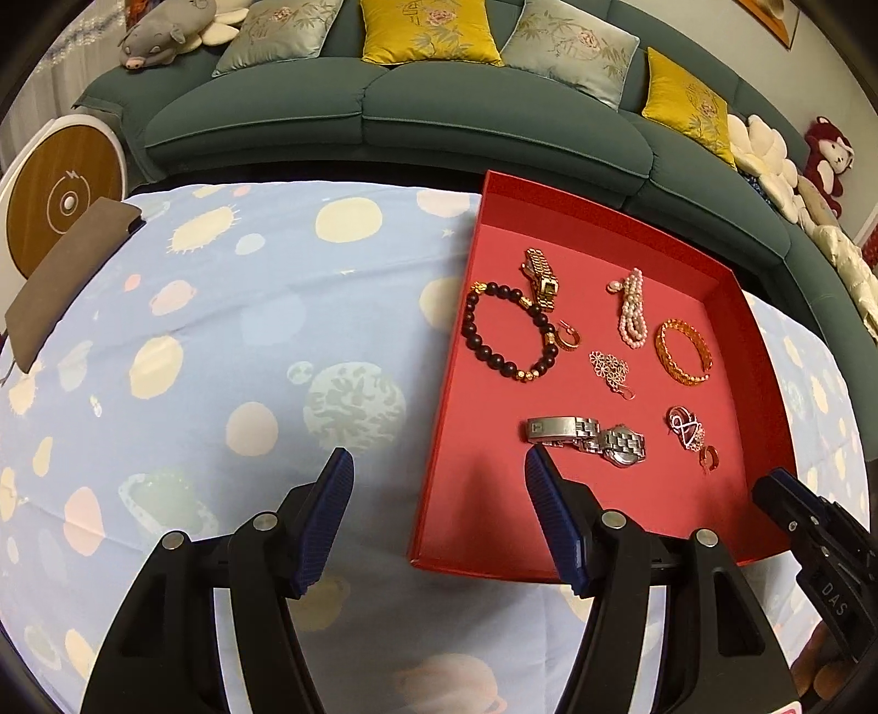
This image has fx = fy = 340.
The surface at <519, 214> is 19 millimeters above the table.
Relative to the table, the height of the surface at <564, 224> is 22 millimeters.
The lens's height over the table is 156 millimeters.
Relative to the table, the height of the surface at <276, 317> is 0 millimeters.
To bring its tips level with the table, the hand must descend 26 millimeters.
